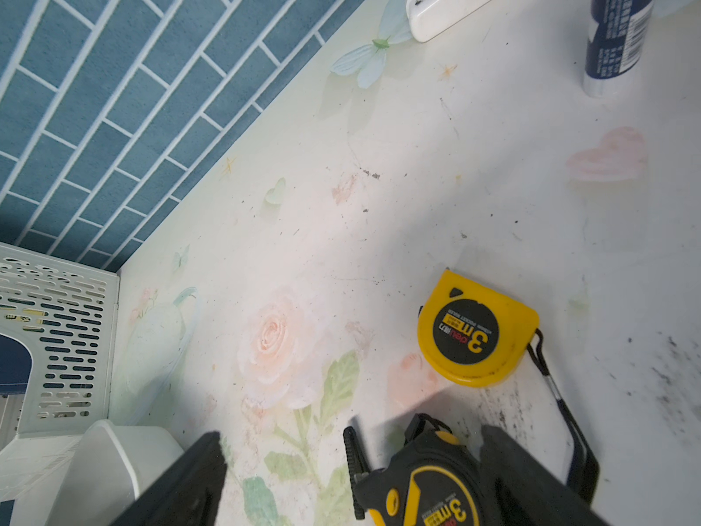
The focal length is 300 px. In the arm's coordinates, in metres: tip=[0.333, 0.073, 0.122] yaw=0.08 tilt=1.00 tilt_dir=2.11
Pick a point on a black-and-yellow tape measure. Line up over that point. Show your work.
Black-and-yellow tape measure: at (424, 497)
Going straight down, the gripper lands at: (442, 425)
Offset right in the image ≈ -0.006 m
Offset up in the image ≈ -0.030 m
Image right, in the arm's axes = (cos(yaw), sin(yaw)) = (cos(0.08), sin(0.08)) = (0.997, 0.080)
Image up, in the arm's axes = (-sin(yaw), cos(yaw)) = (-0.080, 0.997)
Move = offset right × image right + offset up × image up = -0.006 × (0.997, 0.080) + (-0.030) × (-0.080, 0.997) = (-0.004, -0.030) m
New position = tip + move = (0.333, 0.073) + (-0.004, -0.030) = (0.329, 0.043) m
Distance to move = √((-0.004)² + (-0.030)²) = 0.030 m
Lined up to begin with (within 0.02 m)? 0.030 ≥ 0.02, so no
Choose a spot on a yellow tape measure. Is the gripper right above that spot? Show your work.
Yellow tape measure: at (475, 337)
Going straight down, the gripper lands at: (442, 425)
Offset right in the image ≈ 0.026 m
Offset up in the image ≈ 0.042 m
Image right, in the arm's axes = (cos(yaw), sin(yaw)) = (cos(0.08), sin(0.08)) = (0.997, 0.080)
Image up, in the arm's axes = (-sin(yaw), cos(yaw)) = (-0.080, 0.997)
Move = offset right × image right + offset up × image up = 0.026 × (0.997, 0.080) + 0.042 × (-0.080, 0.997) = (0.023, 0.044) m
New position = tip + move = (0.333, 0.073) + (0.023, 0.044) = (0.356, 0.117) m
Distance to move = √(0.023² + 0.044²) = 0.050 m
Lined up (within 0.02 m)? 0.050 ≥ 0.02, so no
